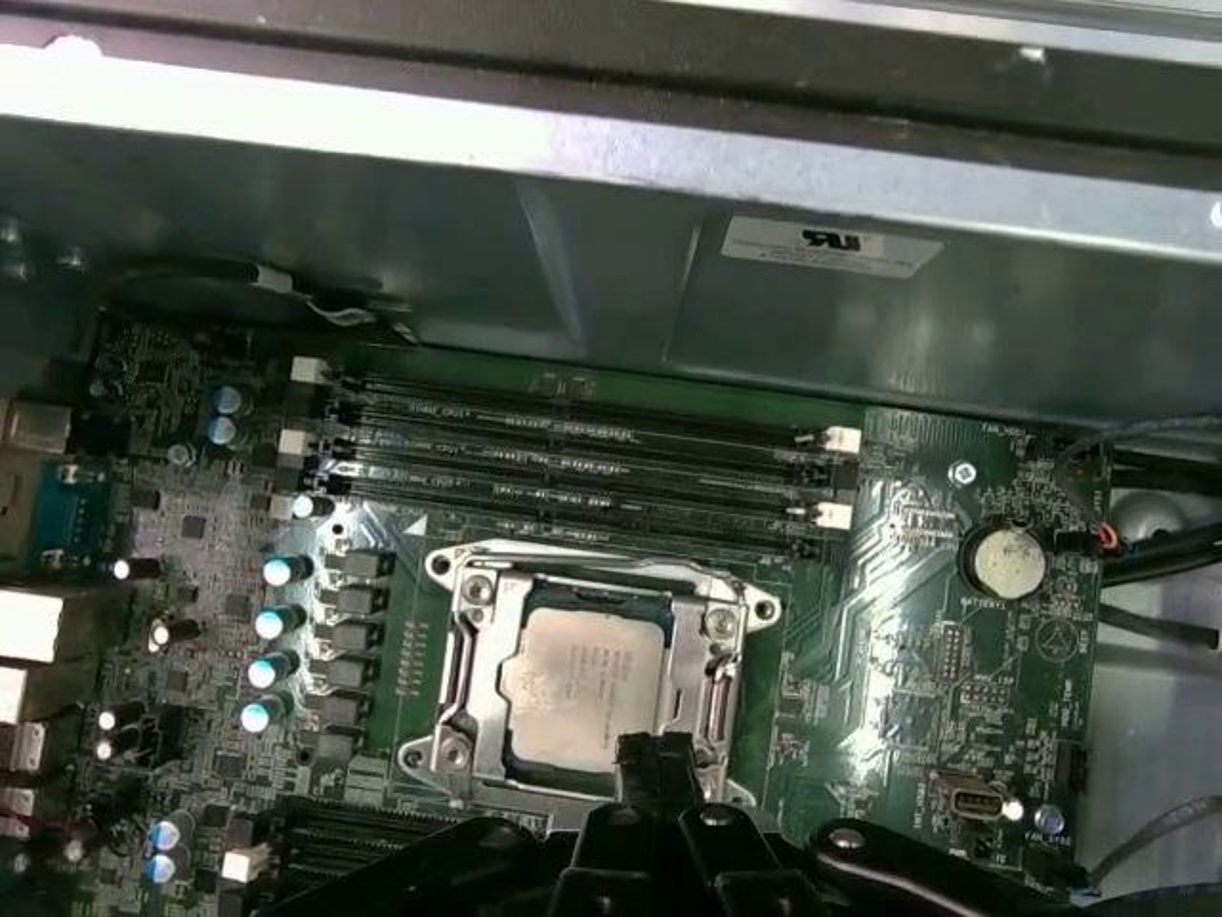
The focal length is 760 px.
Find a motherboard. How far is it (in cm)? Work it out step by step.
Location: (392, 581)
Edge pixels: (83, 616), (1095, 616)
Size in pixels = 1095 - 83 = 1012 px
Actual size ~ 28.7 cm
Depth = focal length * actual size / size in pixels = 760 * 28.7 / 1012 = 21.6 cm
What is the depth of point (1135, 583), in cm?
23.4
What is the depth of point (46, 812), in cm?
21.0
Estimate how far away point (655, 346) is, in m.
0.192
